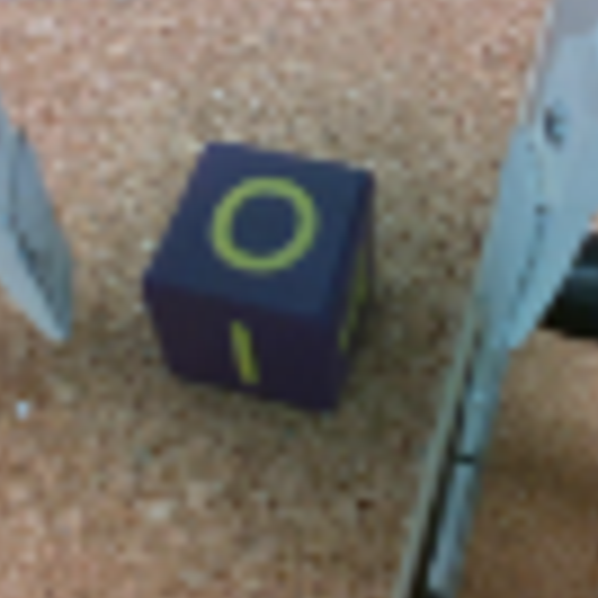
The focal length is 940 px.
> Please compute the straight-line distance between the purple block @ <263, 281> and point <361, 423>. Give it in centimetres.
Approximately 4.0 centimetres
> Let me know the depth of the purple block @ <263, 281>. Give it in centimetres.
Approximately 16.3 centimetres
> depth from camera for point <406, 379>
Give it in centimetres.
Approximately 19.0 centimetres
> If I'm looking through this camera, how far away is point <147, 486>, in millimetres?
Approximately 180 millimetres
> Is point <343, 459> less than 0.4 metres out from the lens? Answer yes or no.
Yes
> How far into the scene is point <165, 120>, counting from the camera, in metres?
Approximately 0.234 metres
